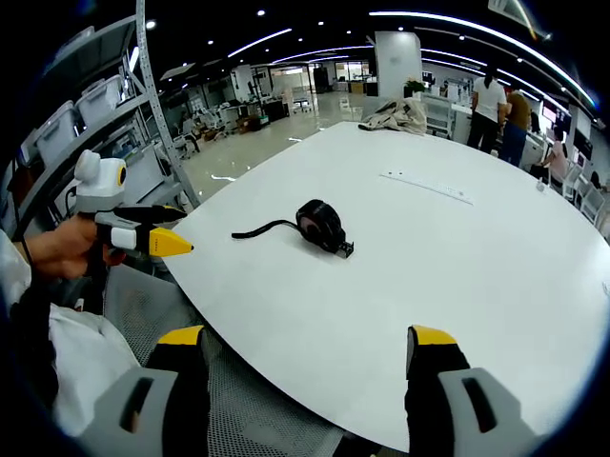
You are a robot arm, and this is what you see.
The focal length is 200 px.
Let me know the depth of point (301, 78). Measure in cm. 478.1 cm
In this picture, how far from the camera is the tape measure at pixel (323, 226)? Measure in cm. 34.2 cm
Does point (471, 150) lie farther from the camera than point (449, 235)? Yes
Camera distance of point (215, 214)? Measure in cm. 53.8 cm
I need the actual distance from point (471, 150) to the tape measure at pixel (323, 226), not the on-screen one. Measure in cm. 92.6 cm
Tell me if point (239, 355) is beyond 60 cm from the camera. No
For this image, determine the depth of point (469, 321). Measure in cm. 22.8 cm
